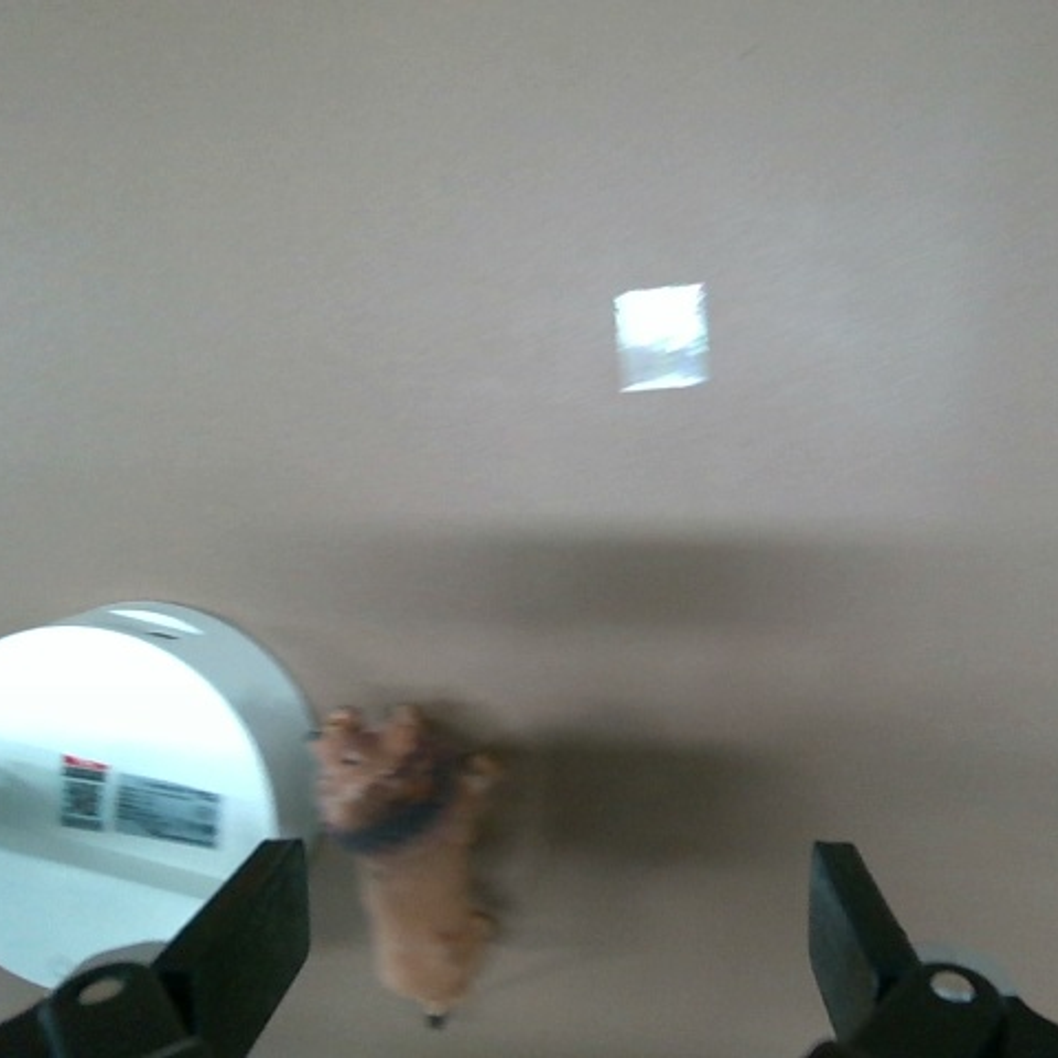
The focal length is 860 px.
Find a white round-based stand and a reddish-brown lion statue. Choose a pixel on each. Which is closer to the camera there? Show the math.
White round-based stand: at (89, 816), depth: about 26.5 cm
Reddish-brown lion statue: at (417, 849), depth: about 22.8 cm
Compare the depths: 22.8 < 26.5
Answer: reddish-brown lion statue
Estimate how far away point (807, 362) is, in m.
0.26
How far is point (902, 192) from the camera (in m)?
0.25
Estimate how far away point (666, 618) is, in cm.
27.0
